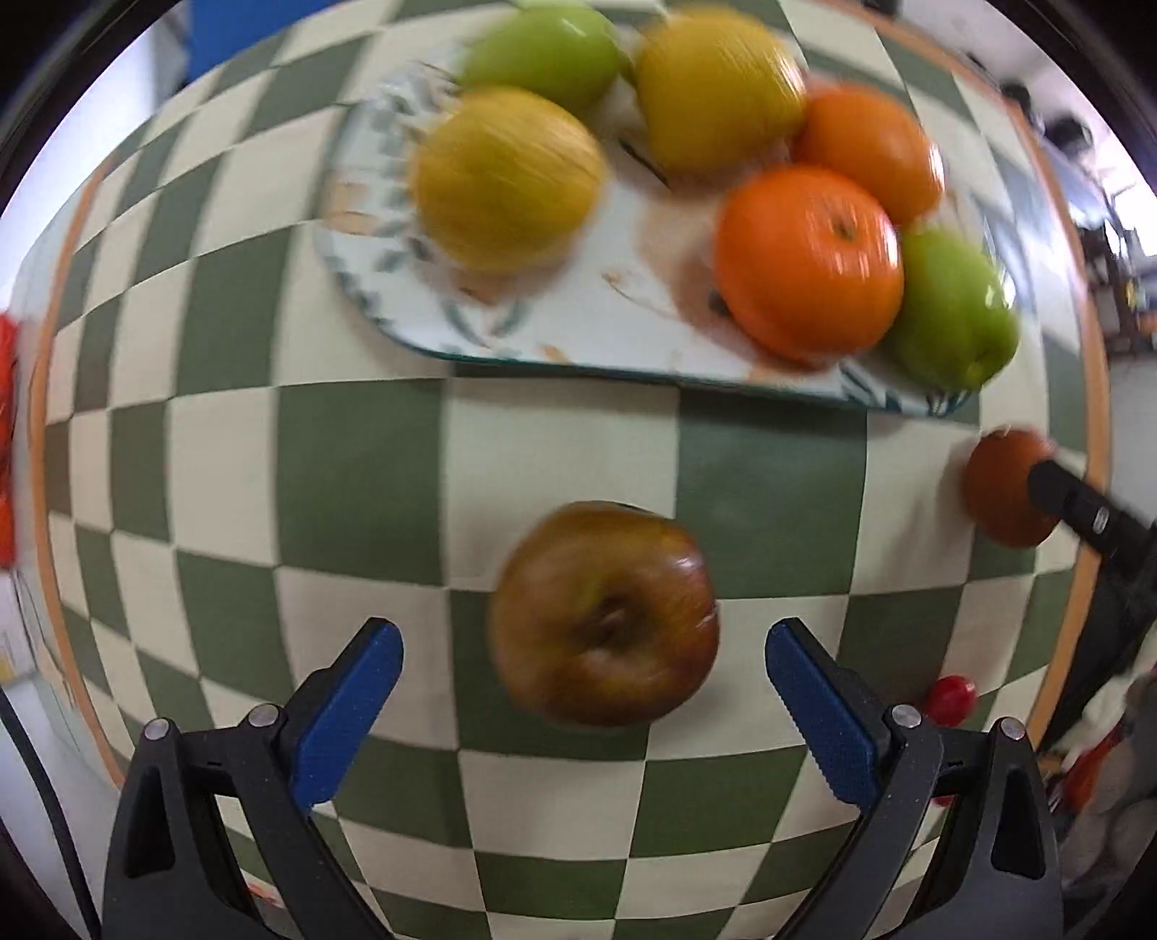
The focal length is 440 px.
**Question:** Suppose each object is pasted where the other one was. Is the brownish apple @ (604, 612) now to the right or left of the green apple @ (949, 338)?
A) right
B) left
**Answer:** A) right

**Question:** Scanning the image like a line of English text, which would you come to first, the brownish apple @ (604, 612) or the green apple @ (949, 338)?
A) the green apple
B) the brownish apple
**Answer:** B) the brownish apple

